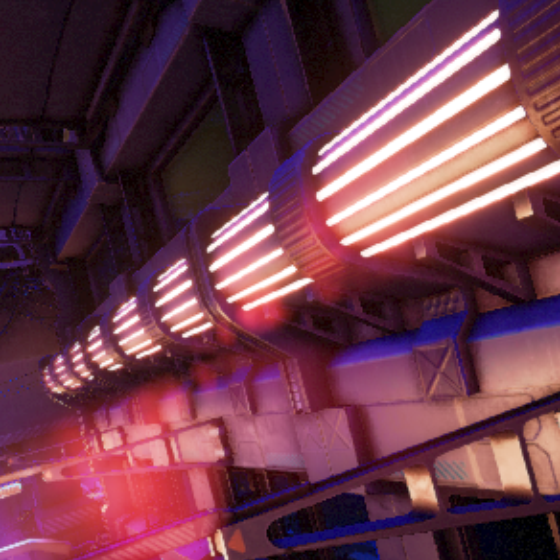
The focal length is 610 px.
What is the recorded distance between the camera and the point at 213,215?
527 centimetres

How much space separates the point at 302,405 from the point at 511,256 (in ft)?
7.54

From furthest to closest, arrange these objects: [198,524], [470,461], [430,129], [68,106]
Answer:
[68,106]
[470,461]
[430,129]
[198,524]

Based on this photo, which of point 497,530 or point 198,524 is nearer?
point 198,524

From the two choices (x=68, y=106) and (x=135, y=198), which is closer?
(x=68, y=106)

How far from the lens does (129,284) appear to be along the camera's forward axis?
9.62 m

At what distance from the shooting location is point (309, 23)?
229 inches

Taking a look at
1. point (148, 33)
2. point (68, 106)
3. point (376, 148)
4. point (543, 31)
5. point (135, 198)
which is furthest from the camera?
point (135, 198)

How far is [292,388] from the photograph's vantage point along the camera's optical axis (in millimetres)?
5499

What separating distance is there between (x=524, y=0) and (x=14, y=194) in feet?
36.7

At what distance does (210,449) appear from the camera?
8.08 m

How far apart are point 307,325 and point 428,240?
185 cm

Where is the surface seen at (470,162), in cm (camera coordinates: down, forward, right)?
(-49, 288, 81)

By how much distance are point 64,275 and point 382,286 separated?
467 inches

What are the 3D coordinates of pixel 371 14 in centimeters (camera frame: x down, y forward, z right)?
(-212, 542, 70)

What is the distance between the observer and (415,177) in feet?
10.2

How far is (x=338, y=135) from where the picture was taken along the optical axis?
3947 millimetres

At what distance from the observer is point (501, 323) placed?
3.91 m

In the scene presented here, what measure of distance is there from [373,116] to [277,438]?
13.2ft

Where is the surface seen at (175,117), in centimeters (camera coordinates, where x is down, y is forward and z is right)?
(-208, 828, -142)

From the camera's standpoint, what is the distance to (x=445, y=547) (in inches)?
207

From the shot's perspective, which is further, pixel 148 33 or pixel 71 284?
pixel 71 284

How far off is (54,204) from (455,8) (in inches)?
388
